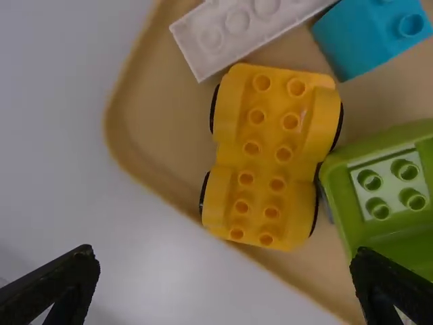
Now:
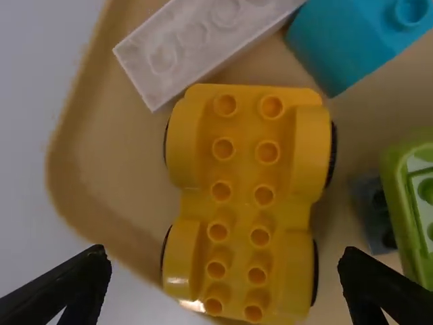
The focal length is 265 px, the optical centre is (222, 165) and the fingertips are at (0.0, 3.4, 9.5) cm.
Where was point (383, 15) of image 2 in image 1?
[388, 26]
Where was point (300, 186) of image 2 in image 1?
[311, 149]
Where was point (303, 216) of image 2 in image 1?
[311, 172]
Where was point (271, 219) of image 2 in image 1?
[287, 172]
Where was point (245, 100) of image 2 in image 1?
[277, 80]
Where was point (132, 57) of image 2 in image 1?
[185, 35]
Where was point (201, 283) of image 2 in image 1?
[229, 216]
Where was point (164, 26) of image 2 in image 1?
[212, 11]
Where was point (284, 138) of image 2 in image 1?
[304, 112]
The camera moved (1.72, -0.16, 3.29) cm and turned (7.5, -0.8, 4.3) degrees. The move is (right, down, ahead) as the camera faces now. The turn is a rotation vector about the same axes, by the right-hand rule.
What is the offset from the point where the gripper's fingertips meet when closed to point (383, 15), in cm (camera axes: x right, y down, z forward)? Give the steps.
In image 1: (388, 26)
Lens distortion: small
With the camera's turn undone = (388, 26) rotated by (-7.5, 0.8, -4.3) degrees = (374, 55)
Shift in y = 55 − 15 = 40 px
Pixels from centre = 55 − 165 = -110 px
Depth = (focal length × move down − pixels from centre × move ahead) ÷ shift = (265 × (-0.16) − (-110) × 3.29) ÷ 40 = (-42.4 − (-361.9)) ÷ 40 = 319.5 ÷ 40 = 8.0 cm
Right of the camera = (x − centre x) × depth ÷ focal length = (383 − 222) × 8.0 ÷ 265 = 4.9 cm
Down from the camera = (y − centre y) × depth ÷ focal length = (15 − 165) × 8.0 ÷ 265 = -4.5 cm
From the fingertips = (right, down, depth) − fingertips = (4.9, -4.5, 8.0) − (0.0, 3.4, 9.5) = (4.9, -7.9, -1.5) cm
Between the fingers? no
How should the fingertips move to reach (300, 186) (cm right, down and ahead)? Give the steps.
In image 1: (311, 149)
Lens distortion: small
With the camera's turn undone = (311, 149) rotated by (-7.5, 0.8, -4.3) degrees = (315, 177)
Shift in x = 315 − 300 = 15 px
Pixels from centre = 315 − 222 = 93 px
Depth = (focal length × move right − pixels from centre × move ahead) ÷ shift = (265 × 1.72 − 93 × 3.29) ÷ 15 = (455.8 − 305.97) ÷ 15 = 149.83 ÷ 15 = 10.0 cm
Right of the camera = (x − centre x) × depth ÷ focal length = (300 − 222) × 10.0 ÷ 265 = 2.9 cm
Down from the camera = (y − centre y) × depth ÷ focal length = (186 − 165) × 10.0 ÷ 265 = 0.8 cm
From the fingertips = (right, down, depth) − fingertips = (2.9, 0.8, 10.0) − (0.0, 3.4, 9.5) = (2.9, -2.6, 0.5) cm
Between the fingers? no
